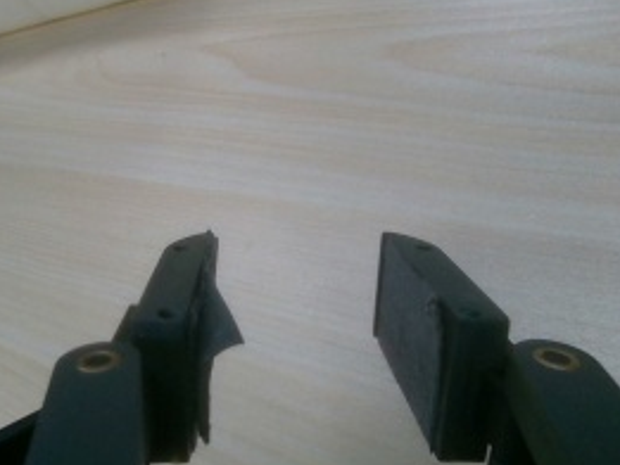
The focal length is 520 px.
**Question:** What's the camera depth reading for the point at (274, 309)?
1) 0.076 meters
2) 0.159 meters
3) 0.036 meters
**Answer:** 2)

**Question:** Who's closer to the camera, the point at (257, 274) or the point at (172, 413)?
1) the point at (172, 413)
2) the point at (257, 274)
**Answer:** 1)

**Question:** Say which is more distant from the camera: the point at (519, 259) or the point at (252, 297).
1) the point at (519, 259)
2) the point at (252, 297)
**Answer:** 2)

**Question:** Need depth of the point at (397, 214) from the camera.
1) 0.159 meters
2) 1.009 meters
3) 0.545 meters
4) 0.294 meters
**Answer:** 1)

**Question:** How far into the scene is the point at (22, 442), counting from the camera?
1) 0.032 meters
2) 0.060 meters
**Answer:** 2)

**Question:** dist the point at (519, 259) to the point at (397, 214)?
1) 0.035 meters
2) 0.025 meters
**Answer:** 1)

